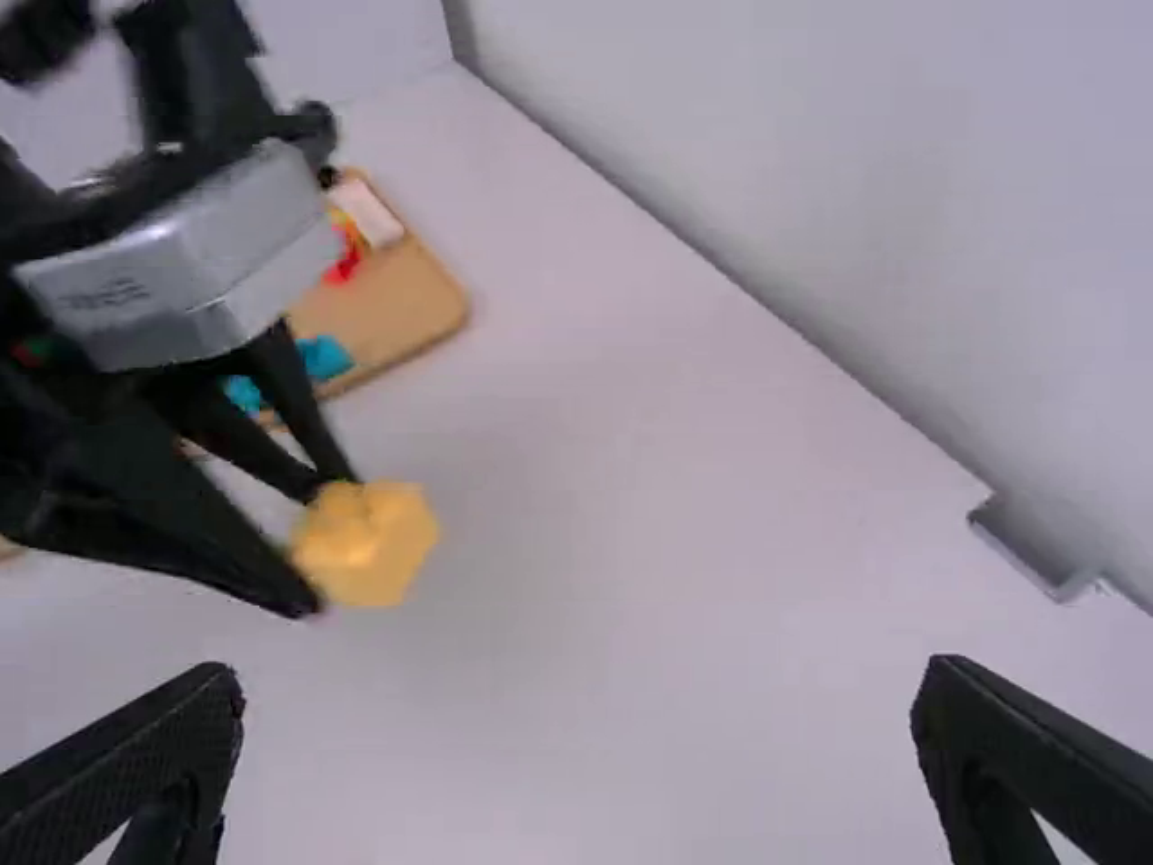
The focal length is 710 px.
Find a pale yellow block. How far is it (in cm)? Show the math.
Pixel: (366, 536)
Edges: (328, 598), (397, 483)
Size in pixels = √((397 - 328)² + (598 - 483)²) = 134 px
Physical size ≈ 3.7 cm
Distance from the camera = focal length · physical size / size in pixels = 710 · 3.7 / 134 = 19.6 cm
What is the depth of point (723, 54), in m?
0.477
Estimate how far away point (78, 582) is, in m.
0.434
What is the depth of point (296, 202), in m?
0.137
